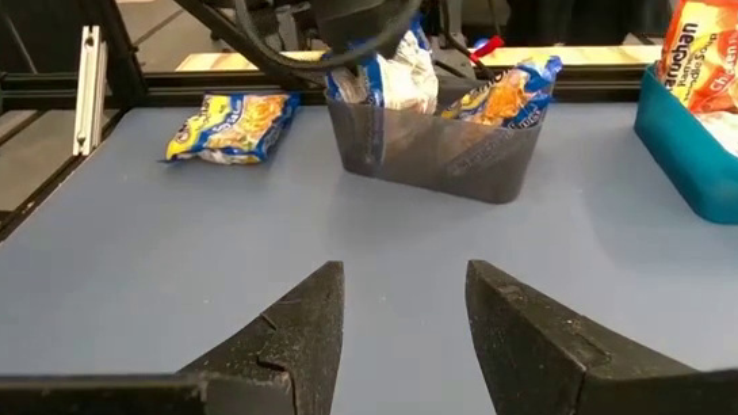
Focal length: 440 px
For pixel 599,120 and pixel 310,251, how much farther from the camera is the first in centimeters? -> 14.3
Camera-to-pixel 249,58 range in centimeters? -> 52.0
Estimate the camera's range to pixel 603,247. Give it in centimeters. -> 34.9
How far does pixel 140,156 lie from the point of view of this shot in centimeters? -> 48.7
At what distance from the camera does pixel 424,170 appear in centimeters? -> 40.0
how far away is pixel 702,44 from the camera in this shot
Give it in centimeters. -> 39.8
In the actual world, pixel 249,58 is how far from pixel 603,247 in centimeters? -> 42.2
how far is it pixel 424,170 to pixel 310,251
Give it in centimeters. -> 12.6
